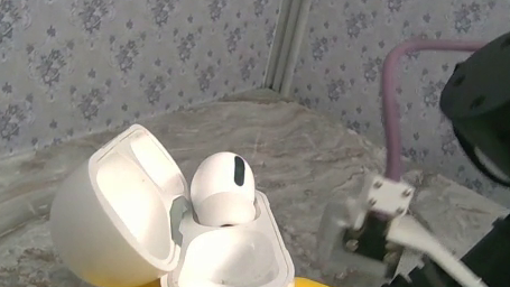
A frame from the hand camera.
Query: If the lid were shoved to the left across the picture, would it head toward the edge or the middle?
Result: the edge
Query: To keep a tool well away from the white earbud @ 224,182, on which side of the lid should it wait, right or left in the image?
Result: left
